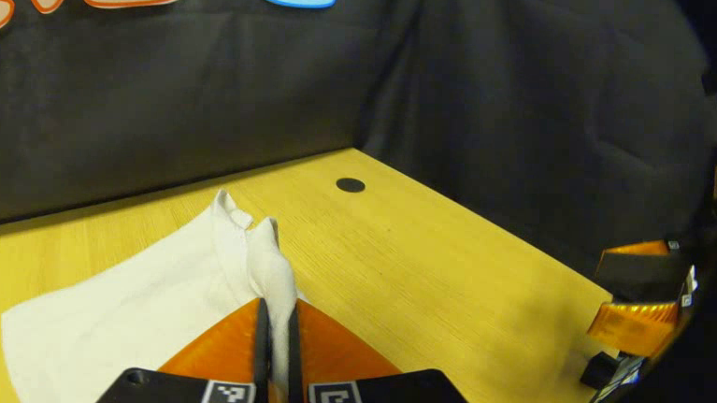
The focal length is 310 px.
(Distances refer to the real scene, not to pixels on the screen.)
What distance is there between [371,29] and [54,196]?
657mm

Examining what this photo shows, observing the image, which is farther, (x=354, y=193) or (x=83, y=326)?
(x=354, y=193)

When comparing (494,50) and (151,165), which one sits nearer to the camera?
(151,165)

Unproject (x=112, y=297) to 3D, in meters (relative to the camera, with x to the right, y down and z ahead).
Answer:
(-0.228, 0.117, 0.204)

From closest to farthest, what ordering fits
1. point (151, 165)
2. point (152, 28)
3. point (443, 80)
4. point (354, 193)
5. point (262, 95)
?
point (152, 28) → point (151, 165) → point (262, 95) → point (354, 193) → point (443, 80)

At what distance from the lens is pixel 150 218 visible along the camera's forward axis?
34.7cm

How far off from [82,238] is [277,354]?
1.227 feet

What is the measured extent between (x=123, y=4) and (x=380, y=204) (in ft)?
1.66

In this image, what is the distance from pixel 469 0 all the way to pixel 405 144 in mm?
494

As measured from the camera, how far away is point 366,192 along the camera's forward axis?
1.731ft

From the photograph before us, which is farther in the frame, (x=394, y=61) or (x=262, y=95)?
(x=394, y=61)

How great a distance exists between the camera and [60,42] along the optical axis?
0.16m

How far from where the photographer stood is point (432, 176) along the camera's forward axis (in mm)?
871

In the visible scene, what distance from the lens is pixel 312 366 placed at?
88 mm

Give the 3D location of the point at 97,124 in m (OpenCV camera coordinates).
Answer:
(-0.321, -0.106, 0.257)

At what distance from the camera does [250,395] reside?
62mm

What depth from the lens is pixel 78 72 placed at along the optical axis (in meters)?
0.20

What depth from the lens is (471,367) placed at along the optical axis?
0.26 m

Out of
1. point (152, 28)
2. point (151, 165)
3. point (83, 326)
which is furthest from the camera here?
point (151, 165)

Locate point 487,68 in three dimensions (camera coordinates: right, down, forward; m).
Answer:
(0.365, -0.375, 0.672)

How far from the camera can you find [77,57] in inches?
7.38

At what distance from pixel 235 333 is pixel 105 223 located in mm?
367

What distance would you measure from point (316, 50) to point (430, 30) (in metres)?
0.39
